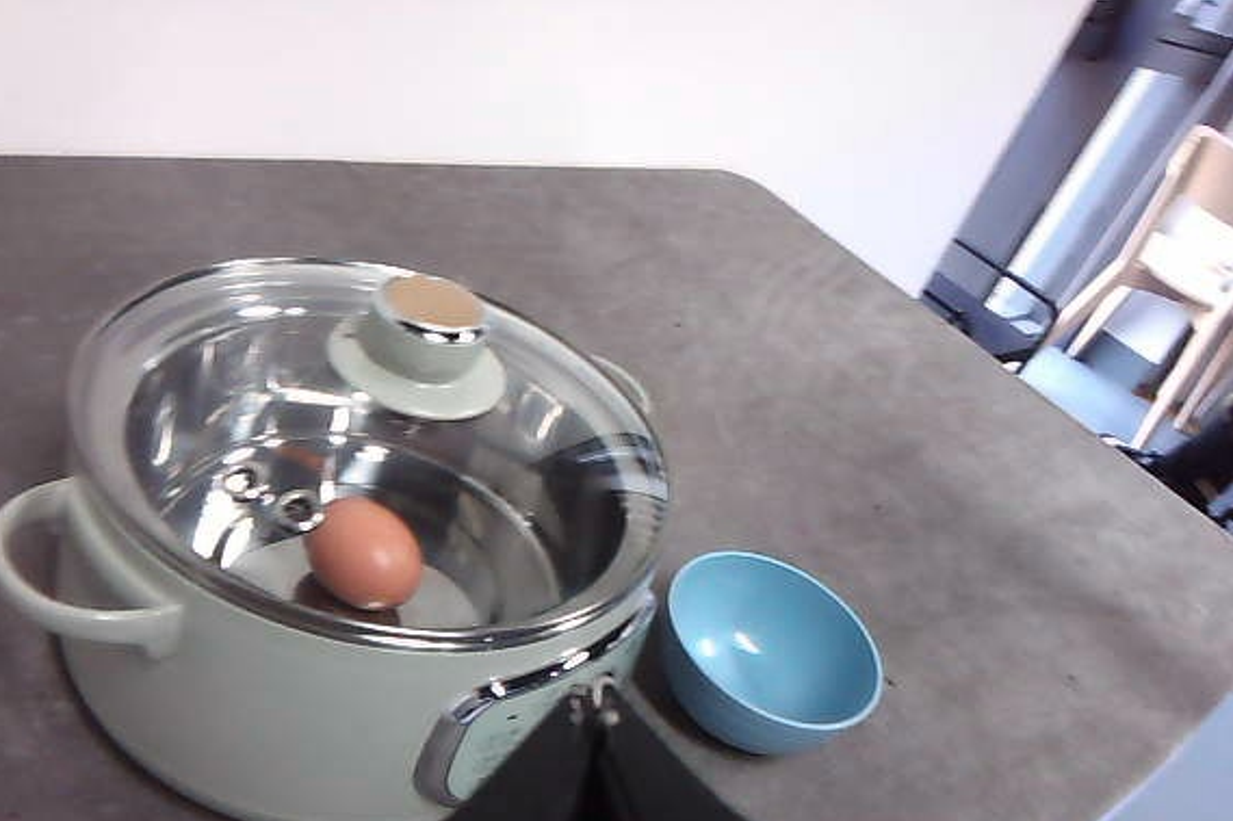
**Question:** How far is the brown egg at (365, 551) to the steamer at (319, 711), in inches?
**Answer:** 4.0 inches

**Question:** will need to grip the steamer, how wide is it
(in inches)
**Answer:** 8.2 inches

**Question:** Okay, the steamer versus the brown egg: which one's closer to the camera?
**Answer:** The steamer

